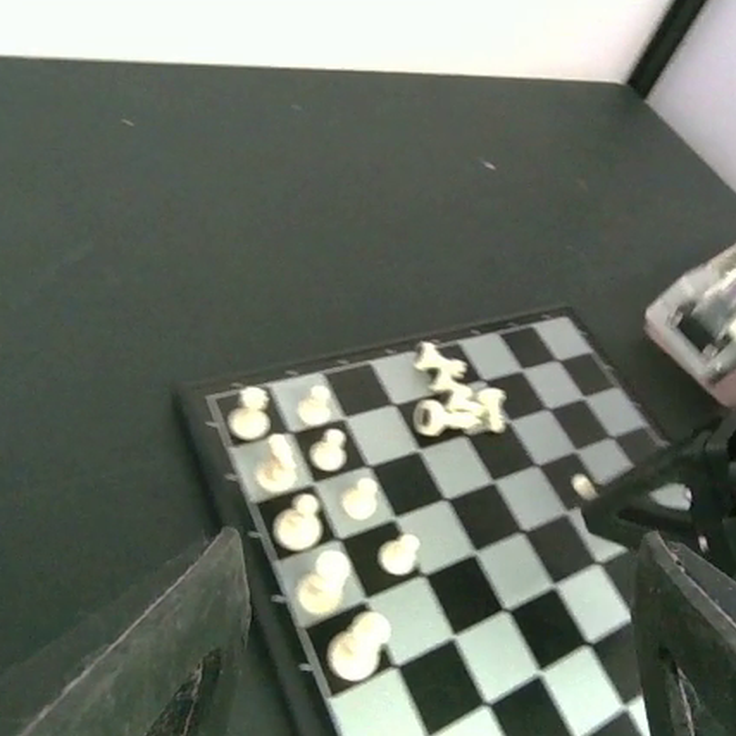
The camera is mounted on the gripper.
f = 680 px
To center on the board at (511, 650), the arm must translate right.
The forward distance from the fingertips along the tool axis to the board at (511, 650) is 15.1 centimeters.
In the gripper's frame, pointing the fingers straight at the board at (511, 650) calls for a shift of 3.1 centimeters right and 19.5 centimeters down.
